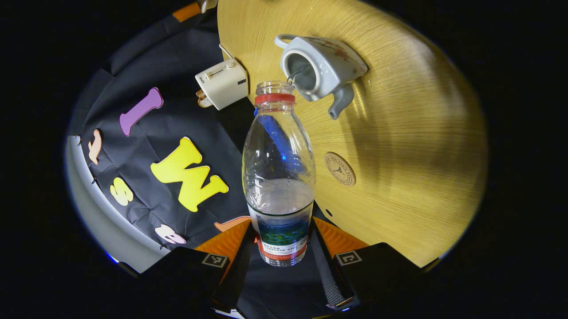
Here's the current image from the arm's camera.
The range from the camera to the surface at (247,100) is 56.0 cm.
Going straight from the surface at (278,109) to the surface at (269,187) covers 5.9 cm.
The scene depth at the surface at (278,109) is 8.8 cm.
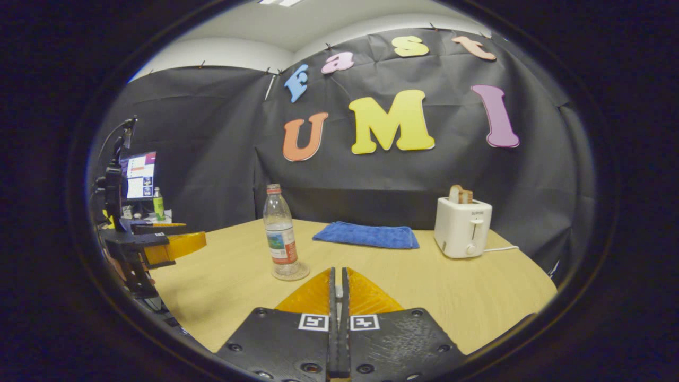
The range from the camera to the surface at (415,213) is 61.4 cm.
Going straight from the bottle at pixel (280,239) to the surface at (420,215) covers 52.4 cm.
The scene depth at the bottle at pixel (280,239) is 30.9 cm.
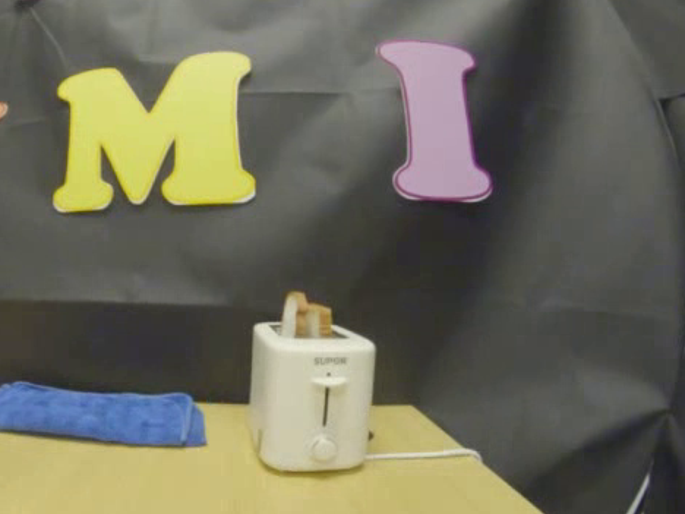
The range from the camera to the white toaster at pixel (312,397) is 46.2 cm.
Going straight from the surface at (527,303) to the folded blue cloth at pixel (79,413) covers 68.4 cm.
The scene depth at the folded blue cloth at pixel (79,413) is 51.3 cm.
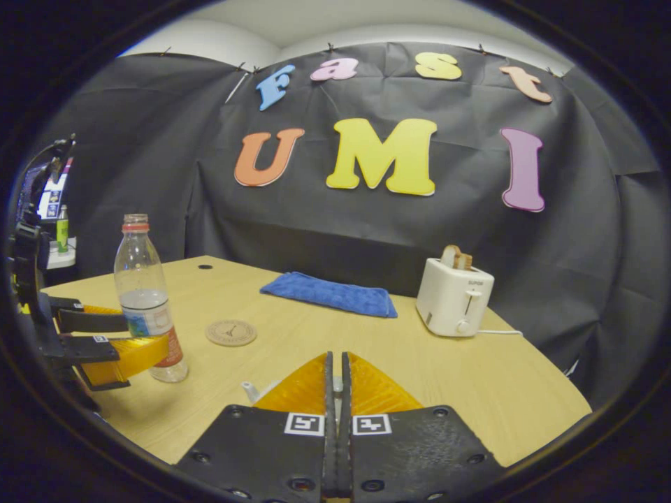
The range from the camera to the coaster at pixel (231,332) is 33.2 cm.
Going straight from the surface at (508,247) to the coaster at pixel (231,332) covers 73.8 cm.
The scene depth at the surface at (391,353) is 34.2 cm.
